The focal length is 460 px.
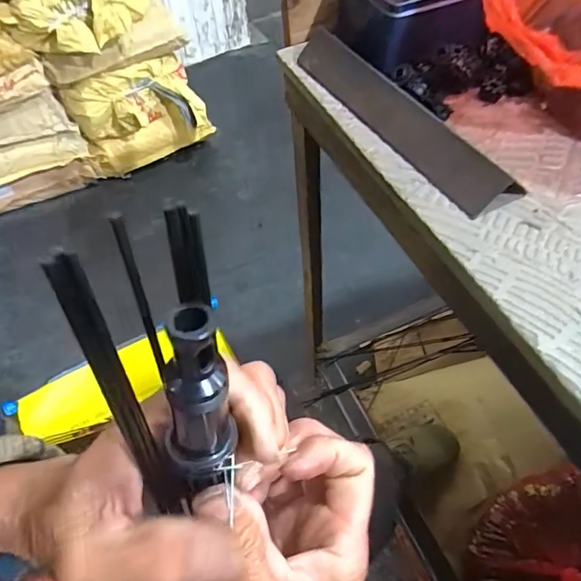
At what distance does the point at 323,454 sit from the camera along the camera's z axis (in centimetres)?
19.3

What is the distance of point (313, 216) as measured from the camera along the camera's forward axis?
0.73 metres

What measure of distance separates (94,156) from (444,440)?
4.494ft

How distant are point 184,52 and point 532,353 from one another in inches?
85.12

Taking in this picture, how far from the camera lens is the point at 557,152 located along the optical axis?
1.161 ft

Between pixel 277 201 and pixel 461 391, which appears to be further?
pixel 277 201

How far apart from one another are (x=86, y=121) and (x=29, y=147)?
0.621ft

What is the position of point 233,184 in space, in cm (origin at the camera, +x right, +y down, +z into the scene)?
(-20.4, -37.8, 164.0)

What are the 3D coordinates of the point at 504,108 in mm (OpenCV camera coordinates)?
(181, -154, 390)

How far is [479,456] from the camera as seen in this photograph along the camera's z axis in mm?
847

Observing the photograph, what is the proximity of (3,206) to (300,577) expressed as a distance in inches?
67.04

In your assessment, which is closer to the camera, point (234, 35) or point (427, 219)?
point (427, 219)

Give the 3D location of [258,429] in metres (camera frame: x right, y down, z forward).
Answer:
(-0.011, 0.048, 0.158)

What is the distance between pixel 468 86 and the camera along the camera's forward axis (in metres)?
0.40

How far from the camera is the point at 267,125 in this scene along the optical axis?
172.7 centimetres

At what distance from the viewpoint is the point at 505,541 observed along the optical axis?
759 millimetres

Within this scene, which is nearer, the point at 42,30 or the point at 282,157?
the point at 42,30

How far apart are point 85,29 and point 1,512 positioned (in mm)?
1394

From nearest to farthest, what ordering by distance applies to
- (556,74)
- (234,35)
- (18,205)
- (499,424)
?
(556,74), (499,424), (18,205), (234,35)

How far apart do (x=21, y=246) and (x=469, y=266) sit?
5.160ft

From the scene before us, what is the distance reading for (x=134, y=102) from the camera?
1409 mm

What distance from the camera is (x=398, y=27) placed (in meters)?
0.39

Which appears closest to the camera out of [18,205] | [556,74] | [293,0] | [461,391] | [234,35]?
[556,74]
